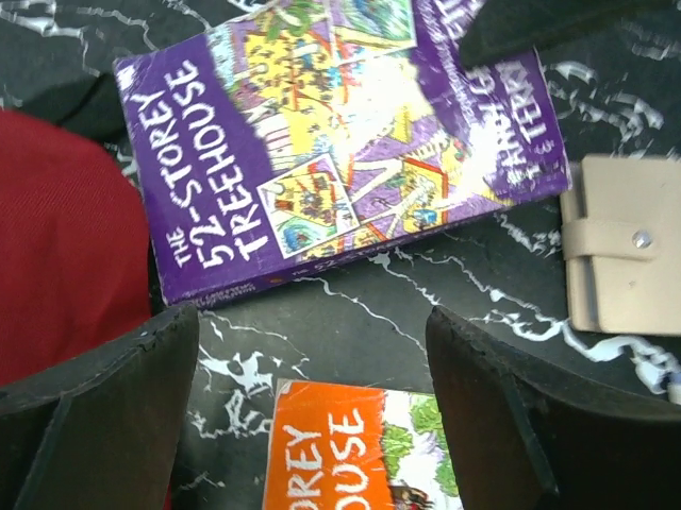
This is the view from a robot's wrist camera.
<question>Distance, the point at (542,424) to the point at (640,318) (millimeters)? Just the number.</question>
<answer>225</answer>
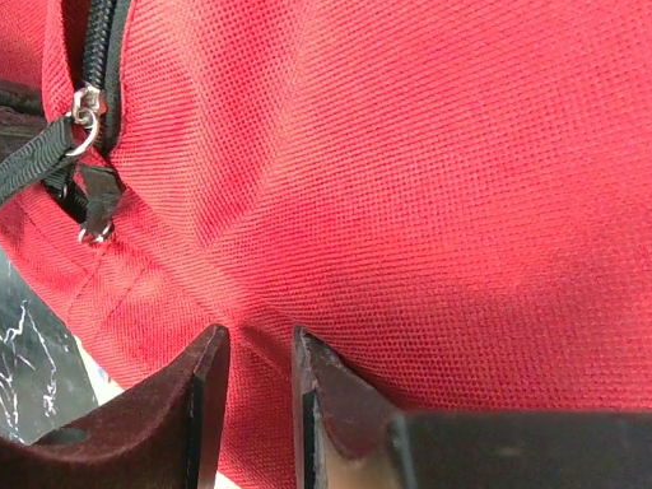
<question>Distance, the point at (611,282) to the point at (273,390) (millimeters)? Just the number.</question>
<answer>90</answer>
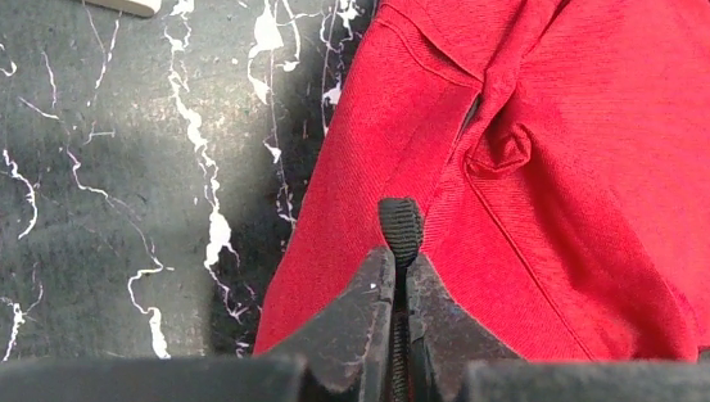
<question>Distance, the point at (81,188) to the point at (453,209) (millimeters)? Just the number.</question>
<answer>179</answer>
